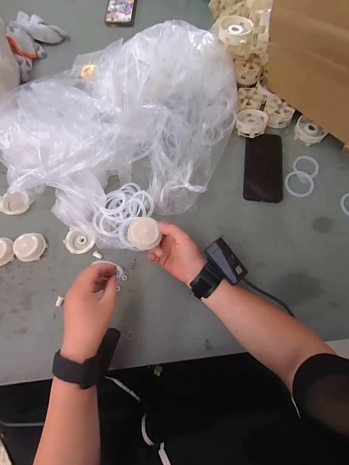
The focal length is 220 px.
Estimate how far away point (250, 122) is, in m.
0.473
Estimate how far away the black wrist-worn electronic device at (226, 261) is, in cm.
33.6
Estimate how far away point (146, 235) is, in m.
0.356
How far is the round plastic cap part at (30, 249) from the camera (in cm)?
41.3
